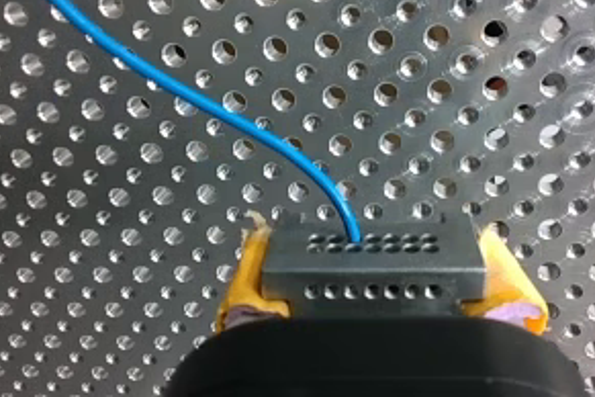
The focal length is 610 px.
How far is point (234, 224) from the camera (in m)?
0.266
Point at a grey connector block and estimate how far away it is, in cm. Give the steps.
Position in the image: (405, 273)
Opposite edges: (264, 271), (482, 265)
Span in the image = √((482 − 264)² + (271 − 265)²) = 218 px
True span ≈ 4.3 cm
Depth = focal length × true span ÷ span in the image = 610 × 4.3 ÷ 218 = 12.0 cm
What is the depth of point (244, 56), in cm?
23.3
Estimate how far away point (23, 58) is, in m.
0.246
